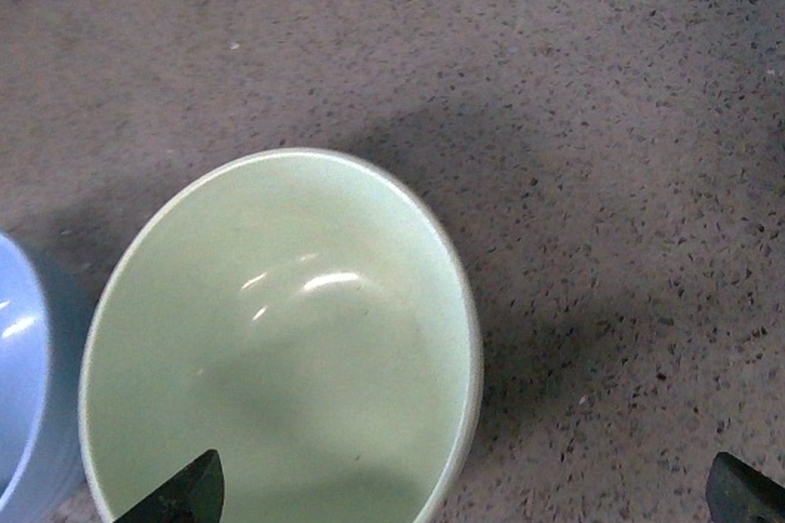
If this image were displayed mirrored, would the blue bowl near <9, 319> show up on the left or right half?
Right.

Would tapping the blue bowl near <9, 319> from the left move it closer to the middle of the image?
Yes.

